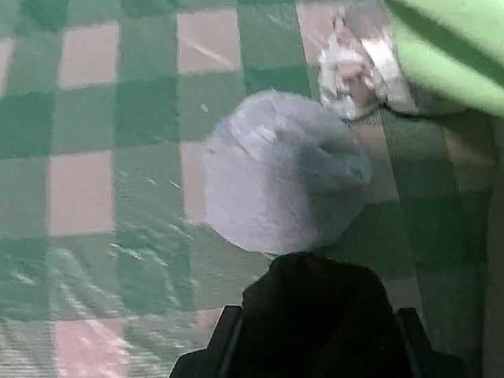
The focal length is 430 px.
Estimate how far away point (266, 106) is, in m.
0.144
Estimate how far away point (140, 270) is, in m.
0.154
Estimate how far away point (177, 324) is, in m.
0.151
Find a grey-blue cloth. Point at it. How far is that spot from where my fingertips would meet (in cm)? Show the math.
Where the fingertips would meet: pixel (315, 317), depth ≈ 13.1 cm
Grey-blue cloth: pixel (286, 174), depth ≈ 13.3 cm
Ahead = object depth - fingertip depth = 13.3 - 13.1 = 0.2 cm
Right of the fingertips ≈ -0.9 cm
Down from the fingertips ≈ -4.5 cm
Distance = √(ahead² + right² + down²) = √(0.2² + (-0.9)² + (-4.5)²) = 4.6 cm
